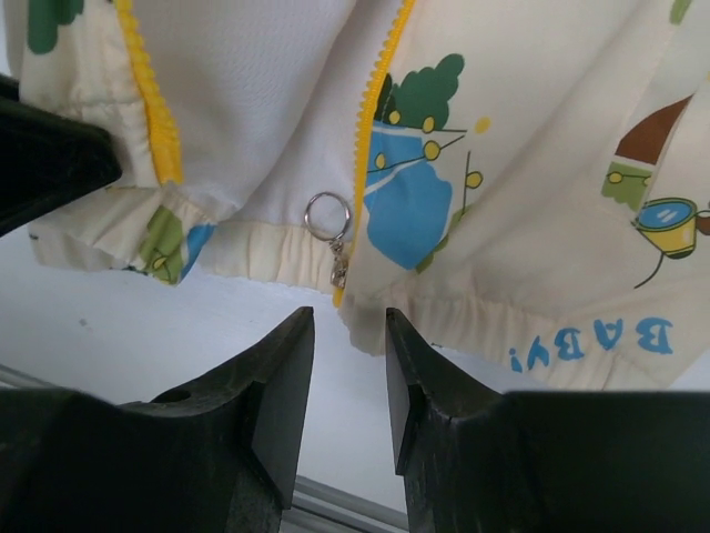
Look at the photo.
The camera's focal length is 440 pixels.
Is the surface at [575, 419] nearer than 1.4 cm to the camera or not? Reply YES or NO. NO.
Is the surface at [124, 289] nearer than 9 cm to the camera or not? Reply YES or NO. NO.
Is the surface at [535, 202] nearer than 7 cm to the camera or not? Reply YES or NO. NO.
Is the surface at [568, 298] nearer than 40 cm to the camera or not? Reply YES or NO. YES.
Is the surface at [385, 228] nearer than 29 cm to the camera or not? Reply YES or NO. YES.
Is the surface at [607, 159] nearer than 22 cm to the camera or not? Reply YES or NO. YES.
